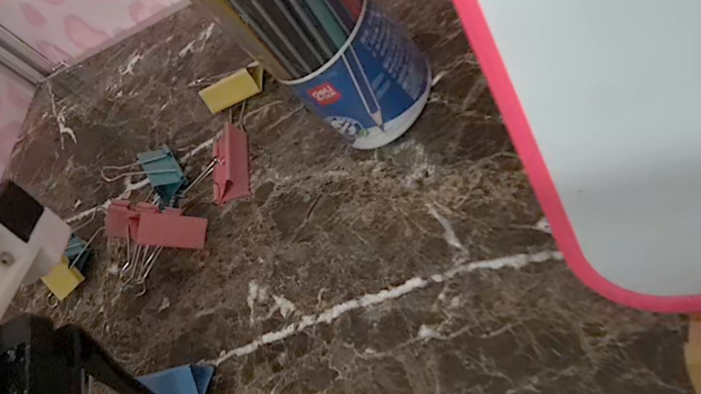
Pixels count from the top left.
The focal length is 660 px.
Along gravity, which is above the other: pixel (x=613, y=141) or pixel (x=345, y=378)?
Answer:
pixel (x=613, y=141)
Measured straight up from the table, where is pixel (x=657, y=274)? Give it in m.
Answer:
0.064 m
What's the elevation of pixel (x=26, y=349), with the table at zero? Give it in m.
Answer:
0.130 m
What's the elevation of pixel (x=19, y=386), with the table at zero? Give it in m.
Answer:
0.128 m
